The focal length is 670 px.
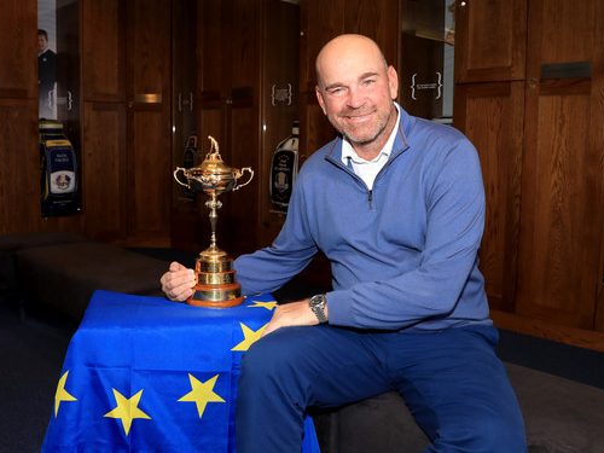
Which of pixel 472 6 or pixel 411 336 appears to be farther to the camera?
pixel 472 6

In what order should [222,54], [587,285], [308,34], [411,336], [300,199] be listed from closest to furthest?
[411,336] < [300,199] < [587,285] < [308,34] < [222,54]

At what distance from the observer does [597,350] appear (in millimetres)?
3454

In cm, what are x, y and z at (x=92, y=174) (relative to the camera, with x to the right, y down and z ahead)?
(-196, -49, 635)

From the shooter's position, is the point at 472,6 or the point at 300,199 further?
the point at 472,6

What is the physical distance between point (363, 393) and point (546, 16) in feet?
8.90

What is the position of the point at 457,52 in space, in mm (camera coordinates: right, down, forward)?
(905, -1014, 3908)

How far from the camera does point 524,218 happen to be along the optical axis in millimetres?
3720

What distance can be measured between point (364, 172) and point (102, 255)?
230cm

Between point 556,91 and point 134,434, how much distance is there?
9.33 feet

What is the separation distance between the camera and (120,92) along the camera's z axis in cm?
644

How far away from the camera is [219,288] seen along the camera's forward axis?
1777 millimetres

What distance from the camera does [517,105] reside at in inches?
145

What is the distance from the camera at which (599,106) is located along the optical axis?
3.36 meters

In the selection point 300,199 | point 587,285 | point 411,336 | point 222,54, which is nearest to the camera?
point 411,336

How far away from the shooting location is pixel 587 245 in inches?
137

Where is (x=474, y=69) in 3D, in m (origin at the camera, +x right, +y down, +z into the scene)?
(0.99, -0.90, 3.85)

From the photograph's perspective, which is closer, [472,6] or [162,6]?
[472,6]

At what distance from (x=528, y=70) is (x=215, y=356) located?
272 centimetres

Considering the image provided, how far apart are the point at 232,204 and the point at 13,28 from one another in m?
2.33

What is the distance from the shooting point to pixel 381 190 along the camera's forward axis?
1720 mm

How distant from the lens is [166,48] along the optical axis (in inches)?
258

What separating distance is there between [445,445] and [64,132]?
6.02m
